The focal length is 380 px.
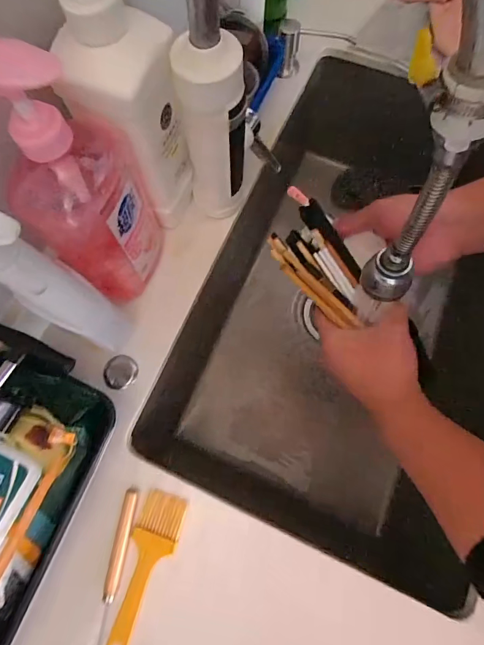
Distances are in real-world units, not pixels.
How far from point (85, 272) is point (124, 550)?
0.851 ft

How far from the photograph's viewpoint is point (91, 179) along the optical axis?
28.8cm

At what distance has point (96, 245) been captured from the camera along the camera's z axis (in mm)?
312

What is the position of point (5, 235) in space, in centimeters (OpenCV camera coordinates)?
(-13.6, -5.0, 21.2)

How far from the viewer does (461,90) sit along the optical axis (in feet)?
0.502

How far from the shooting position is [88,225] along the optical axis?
287 millimetres

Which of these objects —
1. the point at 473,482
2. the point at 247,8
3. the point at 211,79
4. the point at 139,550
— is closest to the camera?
the point at 211,79

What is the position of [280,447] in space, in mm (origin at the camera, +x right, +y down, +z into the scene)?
(58, 188, 606)

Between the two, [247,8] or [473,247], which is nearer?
[473,247]

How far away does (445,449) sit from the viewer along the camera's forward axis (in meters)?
0.348

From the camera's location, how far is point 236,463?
0.586 meters

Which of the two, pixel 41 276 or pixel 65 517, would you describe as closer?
pixel 41 276

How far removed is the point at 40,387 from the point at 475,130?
1.216 ft

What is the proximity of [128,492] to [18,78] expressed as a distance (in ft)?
1.136

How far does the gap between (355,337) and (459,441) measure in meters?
0.129

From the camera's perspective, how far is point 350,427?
2.042ft

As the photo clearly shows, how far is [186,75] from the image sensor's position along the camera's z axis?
0.884ft

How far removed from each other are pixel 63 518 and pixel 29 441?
0.246ft

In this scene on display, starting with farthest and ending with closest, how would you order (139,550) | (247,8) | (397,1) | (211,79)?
(397,1) → (247,8) → (139,550) → (211,79)

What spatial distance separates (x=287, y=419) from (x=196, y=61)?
0.515 meters

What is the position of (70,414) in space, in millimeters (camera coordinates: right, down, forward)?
(-154, 82, 348)

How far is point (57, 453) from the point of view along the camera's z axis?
0.355 m

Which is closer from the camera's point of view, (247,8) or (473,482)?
(473,482)
